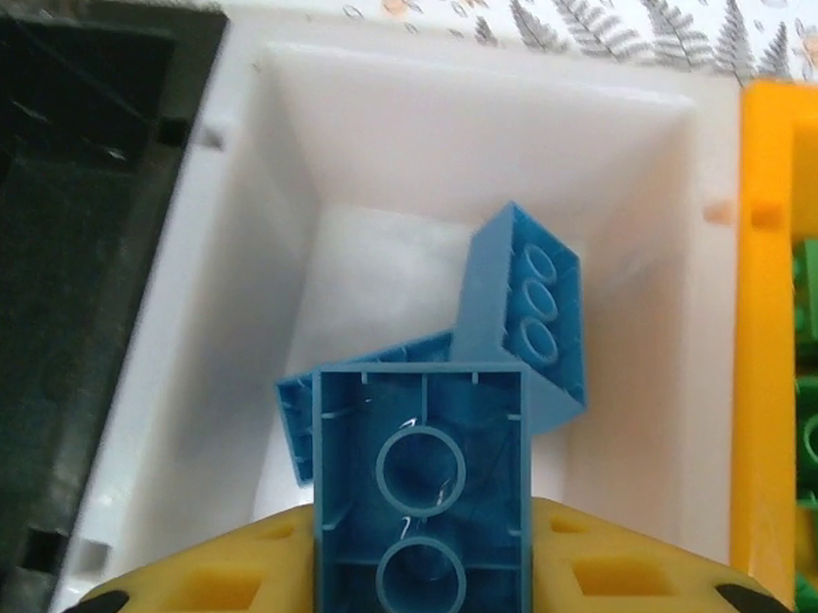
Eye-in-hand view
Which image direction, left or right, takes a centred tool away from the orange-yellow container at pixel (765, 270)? Left.
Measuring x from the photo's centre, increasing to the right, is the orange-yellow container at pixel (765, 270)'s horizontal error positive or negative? Positive.
